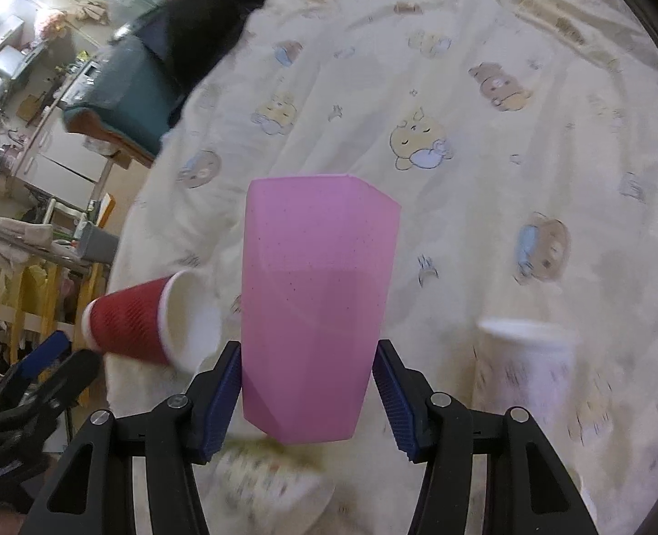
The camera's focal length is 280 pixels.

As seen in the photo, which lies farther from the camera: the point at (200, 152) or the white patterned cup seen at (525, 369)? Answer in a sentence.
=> The point at (200, 152) is further away.
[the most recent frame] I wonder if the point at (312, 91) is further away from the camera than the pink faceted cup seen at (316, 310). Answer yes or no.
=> yes
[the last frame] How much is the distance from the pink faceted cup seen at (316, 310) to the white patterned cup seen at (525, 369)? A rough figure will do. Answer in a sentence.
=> They're about 4 in apart.
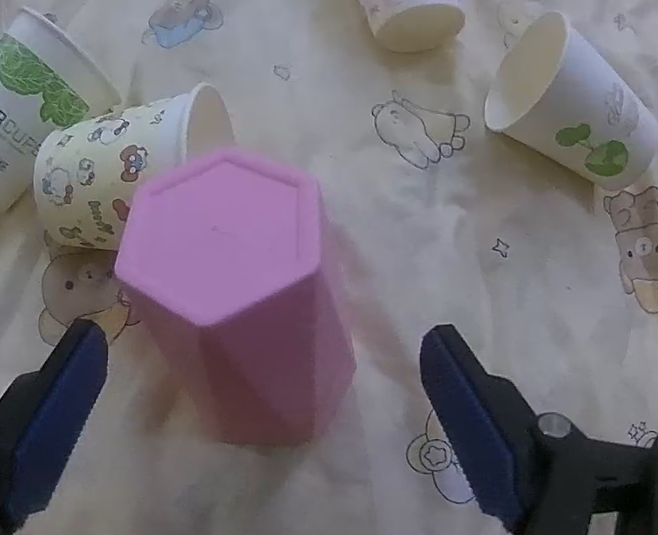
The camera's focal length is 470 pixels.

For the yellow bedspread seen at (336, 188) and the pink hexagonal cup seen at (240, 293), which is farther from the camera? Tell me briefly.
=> the yellow bedspread
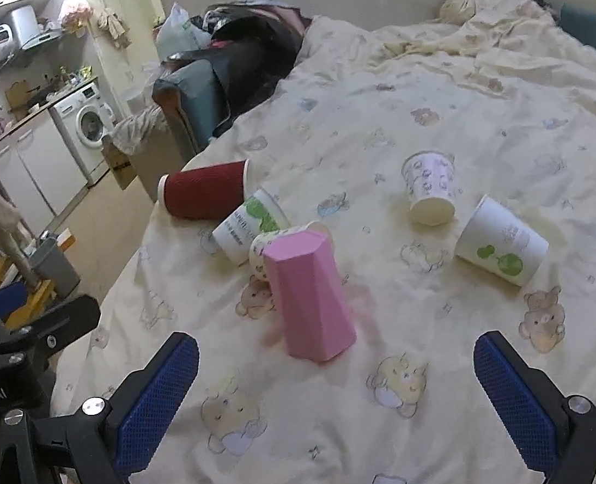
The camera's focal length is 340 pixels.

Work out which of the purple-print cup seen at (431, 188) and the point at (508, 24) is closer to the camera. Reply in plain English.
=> The purple-print cup seen at (431, 188), by the look of it.
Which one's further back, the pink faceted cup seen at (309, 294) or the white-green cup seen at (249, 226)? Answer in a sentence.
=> I think the white-green cup.
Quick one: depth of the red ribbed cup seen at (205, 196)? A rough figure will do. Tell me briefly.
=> About 17 in.
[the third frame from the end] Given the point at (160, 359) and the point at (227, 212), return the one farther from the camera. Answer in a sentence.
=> The point at (227, 212), it's more distant.
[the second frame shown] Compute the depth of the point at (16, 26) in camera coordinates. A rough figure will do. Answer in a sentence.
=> The depth is 6 in.
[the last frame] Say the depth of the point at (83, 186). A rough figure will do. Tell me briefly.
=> Maybe 94 in.
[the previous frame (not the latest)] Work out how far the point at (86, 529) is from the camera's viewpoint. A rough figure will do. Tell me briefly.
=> Estimated at 6 in.
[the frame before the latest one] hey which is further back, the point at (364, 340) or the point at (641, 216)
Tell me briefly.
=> The point at (641, 216).
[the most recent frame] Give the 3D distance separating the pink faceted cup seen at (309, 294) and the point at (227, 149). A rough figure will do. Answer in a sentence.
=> It's about 17 in.
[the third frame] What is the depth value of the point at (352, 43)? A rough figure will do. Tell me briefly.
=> 43 in.
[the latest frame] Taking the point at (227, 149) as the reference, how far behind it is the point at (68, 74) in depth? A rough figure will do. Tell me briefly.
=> Roughly 65 in farther from the camera.
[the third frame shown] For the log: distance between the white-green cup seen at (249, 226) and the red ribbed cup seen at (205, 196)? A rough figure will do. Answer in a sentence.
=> I'd say 4 in.
